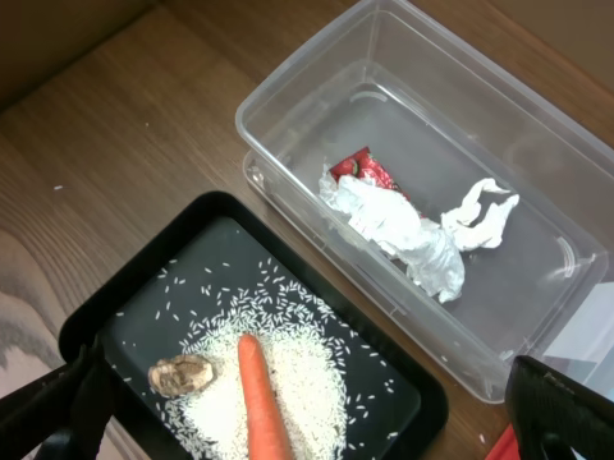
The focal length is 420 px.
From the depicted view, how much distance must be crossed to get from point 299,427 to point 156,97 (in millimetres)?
356

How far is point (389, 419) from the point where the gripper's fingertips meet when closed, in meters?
0.290

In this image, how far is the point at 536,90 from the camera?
45.2cm

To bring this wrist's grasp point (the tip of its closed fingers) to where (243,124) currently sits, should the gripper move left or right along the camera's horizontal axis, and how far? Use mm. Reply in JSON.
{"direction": "left", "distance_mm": 47}

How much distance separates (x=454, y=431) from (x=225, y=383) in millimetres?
198

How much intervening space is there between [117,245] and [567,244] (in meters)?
0.429

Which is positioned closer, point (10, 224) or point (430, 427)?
point (430, 427)

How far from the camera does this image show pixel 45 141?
0.425m

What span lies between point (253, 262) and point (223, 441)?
0.152 m

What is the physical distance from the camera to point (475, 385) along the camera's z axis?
0.354 m

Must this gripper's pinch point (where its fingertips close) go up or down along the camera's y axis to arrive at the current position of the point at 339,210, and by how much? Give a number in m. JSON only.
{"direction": "up", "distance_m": 0.051}

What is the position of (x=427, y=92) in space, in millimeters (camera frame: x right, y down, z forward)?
(121, -138, 416)

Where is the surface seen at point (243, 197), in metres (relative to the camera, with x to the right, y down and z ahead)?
(-0.062, -0.032, 0.408)

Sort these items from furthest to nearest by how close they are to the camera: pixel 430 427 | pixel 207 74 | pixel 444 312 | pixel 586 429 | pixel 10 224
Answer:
pixel 207 74 > pixel 10 224 > pixel 430 427 > pixel 444 312 > pixel 586 429

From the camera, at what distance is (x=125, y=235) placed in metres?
0.395

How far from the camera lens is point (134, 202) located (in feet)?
1.329

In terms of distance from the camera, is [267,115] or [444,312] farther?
[267,115]

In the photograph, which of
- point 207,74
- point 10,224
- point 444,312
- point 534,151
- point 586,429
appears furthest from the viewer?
point 207,74

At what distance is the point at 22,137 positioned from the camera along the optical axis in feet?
1.398

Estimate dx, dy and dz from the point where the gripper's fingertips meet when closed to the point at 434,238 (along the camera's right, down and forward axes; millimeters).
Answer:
(102, -27, 235)

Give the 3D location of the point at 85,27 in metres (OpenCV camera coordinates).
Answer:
(-0.237, -0.216, 0.440)

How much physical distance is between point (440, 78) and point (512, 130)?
8.1 centimetres

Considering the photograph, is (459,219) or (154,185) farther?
(154,185)

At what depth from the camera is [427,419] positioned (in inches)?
13.29

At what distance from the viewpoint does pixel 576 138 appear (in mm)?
320

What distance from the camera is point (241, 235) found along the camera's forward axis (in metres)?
0.392

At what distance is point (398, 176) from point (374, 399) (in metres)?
0.211
